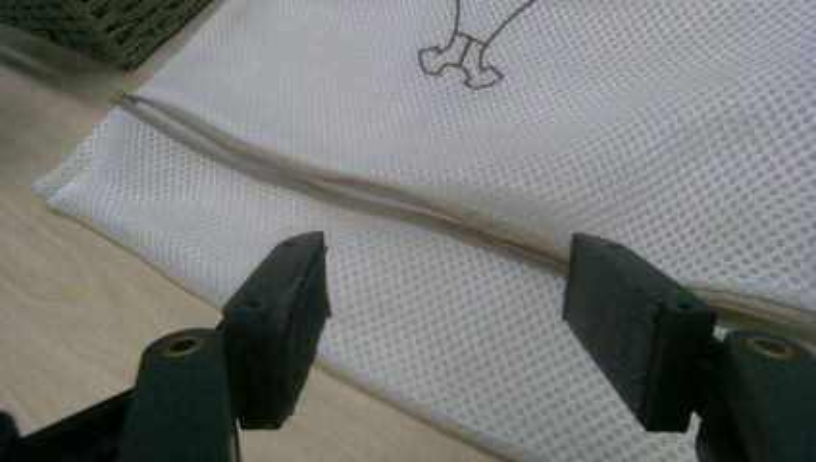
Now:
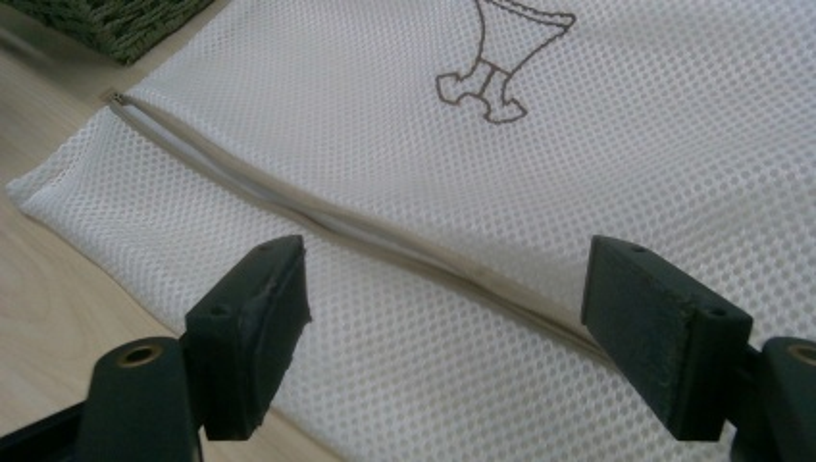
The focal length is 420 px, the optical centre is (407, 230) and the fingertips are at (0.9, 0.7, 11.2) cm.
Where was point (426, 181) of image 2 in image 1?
[417, 143]
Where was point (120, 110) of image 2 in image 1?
[131, 108]
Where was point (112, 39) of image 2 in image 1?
[116, 46]
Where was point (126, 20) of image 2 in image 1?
[127, 27]
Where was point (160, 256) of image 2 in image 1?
[181, 232]
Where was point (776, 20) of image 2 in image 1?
out of view
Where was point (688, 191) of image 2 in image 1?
[649, 127]
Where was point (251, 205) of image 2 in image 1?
[259, 181]
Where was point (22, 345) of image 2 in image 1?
[64, 322]
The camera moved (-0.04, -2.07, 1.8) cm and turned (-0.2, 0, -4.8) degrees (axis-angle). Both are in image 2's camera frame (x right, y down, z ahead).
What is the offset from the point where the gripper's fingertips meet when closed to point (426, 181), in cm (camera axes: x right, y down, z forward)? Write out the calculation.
Match in image 1: (417, 143)
Lens distortion: small
Corrected for the turn = (417, 143) rotated by (0.2, 0, 4.8) degrees = (424, 143)
Shift in y = 143 - 181 = -38 px
Pixels from centre = 143 - 230 = -87 px
Depth = (focal length × move down - pixels from centre × move ahead) / shift = (420 × (-2.07) - (-87) × 1.8) / (-38) = (-869.4 - (-156.6)) / (-38) = -712.8 / (-38) = 18.8 cm
Right of the camera = (x - centre x) × depth / focal length = (426 - 407) × 18.8 / 420 = 0.9 cm
Down from the camera = (y - centre y) × depth / focal length = (181 - 230) × 18.8 / 420 = -2.2 cm
Offset = (right, down, depth) - fingertips = (0.9, -2.2, 18.8) - (0.9, 0.7, 11.2) = (0.0, -2.9, 7.6) cm
Is that point where the fingertips would close? no
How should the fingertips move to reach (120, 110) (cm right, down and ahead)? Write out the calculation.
Match in image 1: (131, 108)
Lens distortion: small
Corrected for the turn = (131, 108) rotated by (0.2, 0, 4.8) degrees = (142, 84)
Shift in y = 84 - 110 = -26 px
Pixels from centre = 84 - 230 = -146 px
Depth = (focal length × move down - pixels from centre × move ahead) / shift = (420 × (-2.07) - (-146) × 1.8) / (-26) = (-869.4 - (-262.8)) / (-26) = -606.6 / (-26) = 23.3 cm
Right of the camera ≈ -16.1 cm
Down from the camera ≈ -6.7 cm
Offset = (right, down, depth) - fingertips = (-16.1, -6.7, 23.3) - (0.9, 0.7, 11.2) = (-17.0, -7.4, 12.1) cm
Is that point where the fingertips would close? no
